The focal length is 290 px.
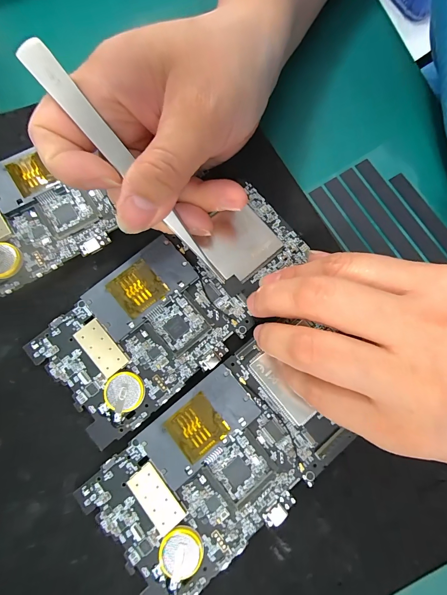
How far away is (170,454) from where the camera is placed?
0.476 ft

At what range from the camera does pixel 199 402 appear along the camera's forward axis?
0.498 ft

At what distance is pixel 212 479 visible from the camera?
14.6 centimetres

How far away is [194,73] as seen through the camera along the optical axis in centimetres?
11.5

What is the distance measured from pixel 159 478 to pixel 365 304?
0.411ft

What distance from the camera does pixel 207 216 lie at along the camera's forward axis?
0.501 ft

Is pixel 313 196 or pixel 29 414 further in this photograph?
pixel 313 196

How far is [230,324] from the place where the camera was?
16.5 cm

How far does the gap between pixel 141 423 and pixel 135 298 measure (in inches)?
2.60

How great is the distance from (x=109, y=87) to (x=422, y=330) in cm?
14.8

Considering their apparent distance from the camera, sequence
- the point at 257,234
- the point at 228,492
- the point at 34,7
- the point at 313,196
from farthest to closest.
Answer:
the point at 34,7
the point at 313,196
the point at 257,234
the point at 228,492

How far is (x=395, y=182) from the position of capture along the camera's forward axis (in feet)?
0.630

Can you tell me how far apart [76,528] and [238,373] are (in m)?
0.109

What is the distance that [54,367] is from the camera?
15.4 cm

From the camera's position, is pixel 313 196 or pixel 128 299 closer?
pixel 128 299

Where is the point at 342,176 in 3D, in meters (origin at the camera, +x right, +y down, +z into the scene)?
(0.079, -0.081, 0.195)

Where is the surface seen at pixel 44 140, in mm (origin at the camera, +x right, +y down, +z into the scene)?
(-73, -64, 119)

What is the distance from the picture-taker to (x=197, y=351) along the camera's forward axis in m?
0.161

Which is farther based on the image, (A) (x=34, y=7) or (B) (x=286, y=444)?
(A) (x=34, y=7)

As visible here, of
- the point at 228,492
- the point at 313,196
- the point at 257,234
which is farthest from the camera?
the point at 313,196

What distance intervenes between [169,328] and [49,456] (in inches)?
3.50

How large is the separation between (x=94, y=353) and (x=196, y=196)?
0.320 ft

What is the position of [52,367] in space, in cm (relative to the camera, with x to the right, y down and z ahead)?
(-9.1, 3.7, 15.4)
